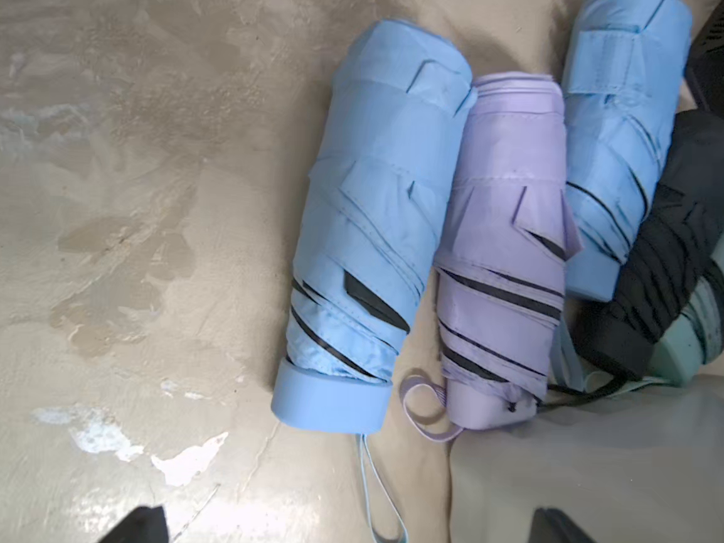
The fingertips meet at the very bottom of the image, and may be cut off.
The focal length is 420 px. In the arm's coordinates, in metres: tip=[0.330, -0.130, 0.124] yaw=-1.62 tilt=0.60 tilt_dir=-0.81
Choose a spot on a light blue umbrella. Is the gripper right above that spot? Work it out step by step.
Light blue umbrella: pixel (369, 212)
Spot straight below the gripper: (251, 400)
Offset right in the picture ≈ 0.036 m
Offset up in the picture ≈ 0.075 m
Picture right, in the arm's axes = (cos(yaw), sin(yaw)) = (cos(-1.62), sin(-1.62)) = (-0.049, -0.999)
Picture up, in the arm's axes = (-sin(yaw), cos(yaw)) = (0.999, -0.049)
Move = offset right × picture right + offset up × picture up = 0.036 × (-0.049, -0.999) + 0.075 × (0.999, -0.049) = (0.073, -0.040) m
New position = tip + move = (0.330, -0.130) + (0.073, -0.040) = (0.403, -0.170) m
Length of the move = √(0.073² + (-0.040)²) = 0.083 m
Lined up (within 0.02 m)? 0.083 ≥ 0.02, so no
